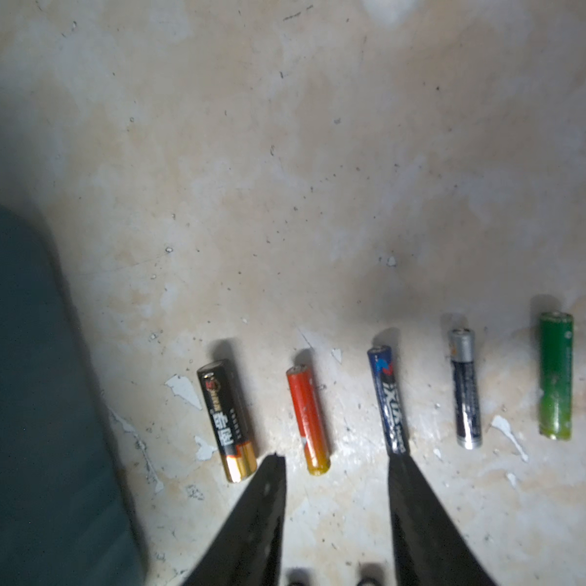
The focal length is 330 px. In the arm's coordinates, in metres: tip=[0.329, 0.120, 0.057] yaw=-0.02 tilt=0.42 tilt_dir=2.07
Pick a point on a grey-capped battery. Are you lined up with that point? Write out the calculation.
Grey-capped battery: at (460, 336)
Going straight down, the gripper lands at: (358, 402)
Gap right in the picture ≈ 0.038 m
Gap up in the picture ≈ 0.031 m
Picture right, in the arm's axes = (cos(yaw), sin(yaw)) = (cos(-0.02), sin(-0.02)) = (1.000, -0.020)
Picture up, in the arm's axes = (-sin(yaw), cos(yaw)) = (0.020, 1.000)
Move = gap right · picture right + gap up · picture up = 0.038 · (1.000, -0.020) + 0.031 · (0.020, 1.000) = (0.039, 0.030) m
Target = tip + move = (0.329, 0.120) + (0.039, 0.030) = (0.368, 0.150) m
Distance to move = √(0.039² + 0.030²) = 0.049 m
Lined up (within 0.02 m)? 0.049 ≥ 0.02, so no
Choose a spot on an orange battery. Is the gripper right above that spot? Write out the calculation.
Orange battery: at (301, 373)
Going straight down, the gripper lands at: (358, 402)
Gap right in the picture ≈ -0.023 m
Gap up in the picture ≈ 0.013 m
Picture right, in the arm's axes = (cos(yaw), sin(yaw)) = (cos(-0.02), sin(-0.02)) = (1.000, -0.020)
Picture up, in the arm's axes = (-sin(yaw), cos(yaw)) = (0.020, 1.000)
Move = gap right · picture right + gap up · picture up = -0.023 · (1.000, -0.020) + 0.013 · (0.020, 1.000) = (-0.023, 0.013) m
Target = tip + move = (0.329, 0.120) + (-0.023, 0.013) = (0.306, 0.133) m
Distance to move = √((-0.023)² + 0.013²) = 0.026 m
Lined up (within 0.02 m)? 0.026 ≥ 0.02, so no
